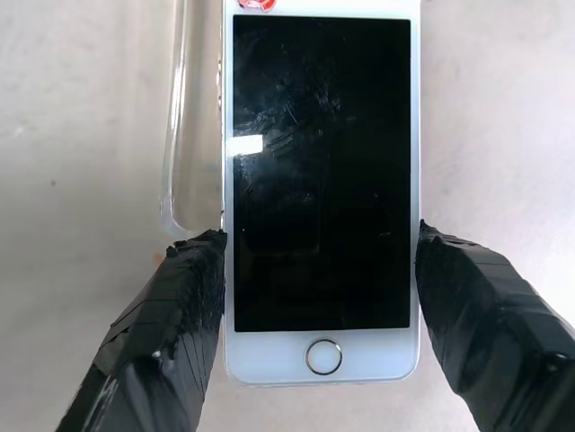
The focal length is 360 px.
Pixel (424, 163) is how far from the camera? 0.111 m
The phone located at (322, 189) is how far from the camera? 0.094 m
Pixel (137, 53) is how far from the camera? 0.096 m
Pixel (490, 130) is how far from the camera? 0.114 m
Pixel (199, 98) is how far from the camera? 0.100 m
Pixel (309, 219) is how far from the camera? 0.094 m
